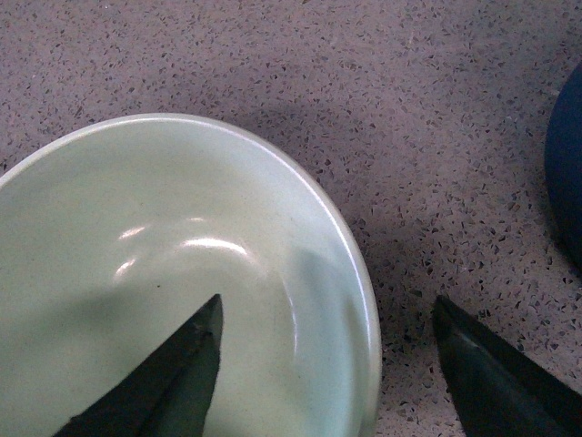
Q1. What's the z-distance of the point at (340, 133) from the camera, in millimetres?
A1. About 154 mm from the camera.

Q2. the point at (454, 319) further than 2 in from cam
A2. Yes.

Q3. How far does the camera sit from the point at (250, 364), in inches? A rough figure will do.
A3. The depth is 5 in.

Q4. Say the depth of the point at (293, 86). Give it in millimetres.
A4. Looks like 164 mm.

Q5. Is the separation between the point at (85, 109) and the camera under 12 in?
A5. Yes.

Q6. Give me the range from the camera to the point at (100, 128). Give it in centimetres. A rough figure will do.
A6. 10 cm from the camera.

